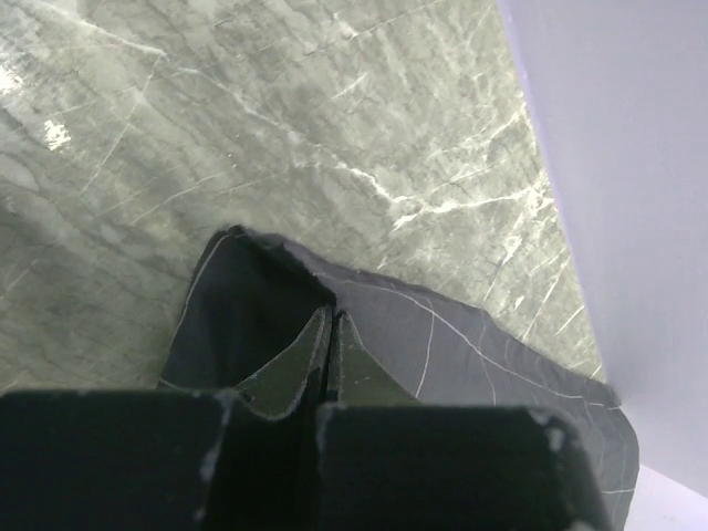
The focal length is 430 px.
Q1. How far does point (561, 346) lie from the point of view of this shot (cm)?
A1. Around 50.9 cm.

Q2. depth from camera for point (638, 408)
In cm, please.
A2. Looks like 64.7 cm.

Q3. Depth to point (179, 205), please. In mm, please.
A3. The depth is 204 mm.

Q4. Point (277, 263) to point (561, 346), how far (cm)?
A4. 40.5 cm or so.

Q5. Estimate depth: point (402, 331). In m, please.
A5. Roughly 0.308 m from the viewpoint.

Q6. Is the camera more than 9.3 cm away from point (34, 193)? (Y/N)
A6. Y.

